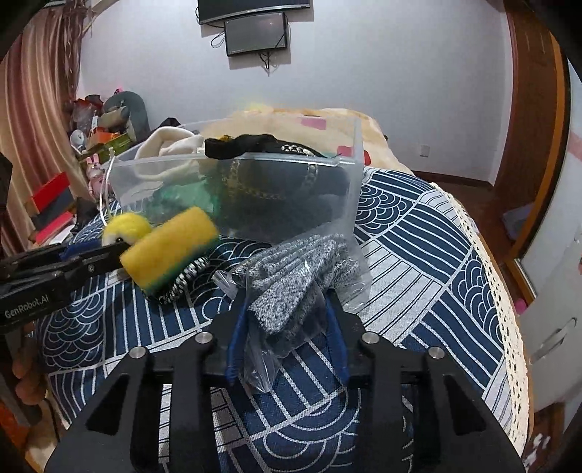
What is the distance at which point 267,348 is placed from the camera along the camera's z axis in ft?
0.321

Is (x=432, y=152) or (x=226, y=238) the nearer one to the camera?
(x=226, y=238)

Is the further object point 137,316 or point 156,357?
point 137,316

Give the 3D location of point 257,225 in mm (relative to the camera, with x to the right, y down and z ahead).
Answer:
(-20, -12, 165)

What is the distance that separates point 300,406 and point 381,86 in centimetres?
167.6

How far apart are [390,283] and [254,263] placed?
3.58 inches

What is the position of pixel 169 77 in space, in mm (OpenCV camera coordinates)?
(-841, -1204, 1161)

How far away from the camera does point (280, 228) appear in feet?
0.526

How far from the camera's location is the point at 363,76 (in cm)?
112.4

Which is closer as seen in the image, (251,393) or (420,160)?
(251,393)

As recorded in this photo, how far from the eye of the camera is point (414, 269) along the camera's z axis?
0.470ft

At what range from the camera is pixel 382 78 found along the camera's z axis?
110.8cm

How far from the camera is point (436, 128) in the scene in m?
1.267

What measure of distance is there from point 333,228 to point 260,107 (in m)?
1.528

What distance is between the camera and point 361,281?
0.128m

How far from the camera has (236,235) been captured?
180mm

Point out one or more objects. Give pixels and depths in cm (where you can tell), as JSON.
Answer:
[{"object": "clear bag", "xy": [291, 288]}, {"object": "bin", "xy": [348, 171], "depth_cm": 11.2}, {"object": "sponge", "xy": [170, 247], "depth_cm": 12.2}]

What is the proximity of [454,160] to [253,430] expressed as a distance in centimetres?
210.8
